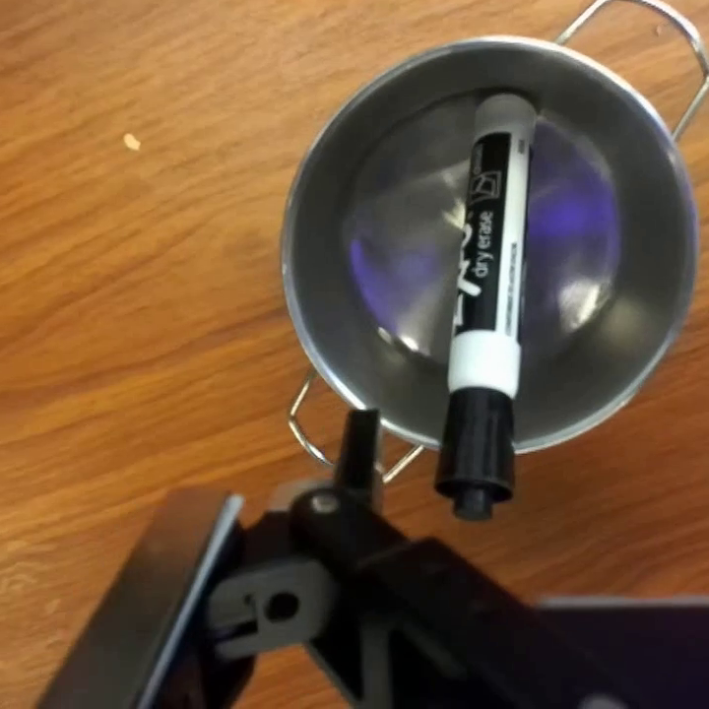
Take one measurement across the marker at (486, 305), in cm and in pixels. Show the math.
Physical size ≈ 1.7 cm
Edge pixels: (457, 303), (520, 309)
Size in the image = sqrt((520 - 457)^2 + (309 - 303)^2) = 63 px
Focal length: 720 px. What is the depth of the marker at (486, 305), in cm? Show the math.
Distance from the camera = focal length * physical size / size in the image = 720 * 1.7 / 63 = 19.4 cm
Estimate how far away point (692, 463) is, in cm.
24.6
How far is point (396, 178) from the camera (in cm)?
23.0
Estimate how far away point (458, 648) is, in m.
0.080
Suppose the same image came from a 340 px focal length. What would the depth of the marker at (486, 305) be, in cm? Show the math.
Distance from the camera = focal length * physical size / size in the image = 340 * 1.7 / 63 = 9.2 cm
